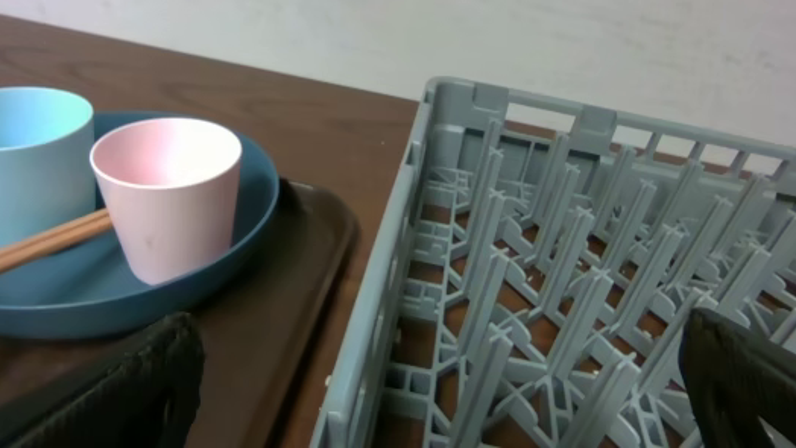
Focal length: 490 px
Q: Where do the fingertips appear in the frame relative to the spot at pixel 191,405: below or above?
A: Above.
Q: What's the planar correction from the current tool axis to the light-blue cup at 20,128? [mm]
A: Left by 252 millimeters / down by 28 millimeters.
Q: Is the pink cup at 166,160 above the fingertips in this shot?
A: Yes.
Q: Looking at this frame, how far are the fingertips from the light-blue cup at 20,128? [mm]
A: 329 millimeters.
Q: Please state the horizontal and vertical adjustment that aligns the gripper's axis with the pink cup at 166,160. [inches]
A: Left by 6.5 inches / down by 1.9 inches.
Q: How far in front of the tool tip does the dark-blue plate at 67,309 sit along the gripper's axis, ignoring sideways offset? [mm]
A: 106 millimeters.
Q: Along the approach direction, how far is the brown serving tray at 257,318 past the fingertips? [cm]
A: 15.8 centimeters.
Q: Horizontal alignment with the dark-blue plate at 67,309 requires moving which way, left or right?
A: Left.
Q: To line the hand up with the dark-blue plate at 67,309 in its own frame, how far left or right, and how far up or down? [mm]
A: Left by 169 millimeters / down by 80 millimeters.
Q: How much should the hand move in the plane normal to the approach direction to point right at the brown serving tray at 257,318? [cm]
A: Left by 10.4 centimeters / down by 12.9 centimeters.
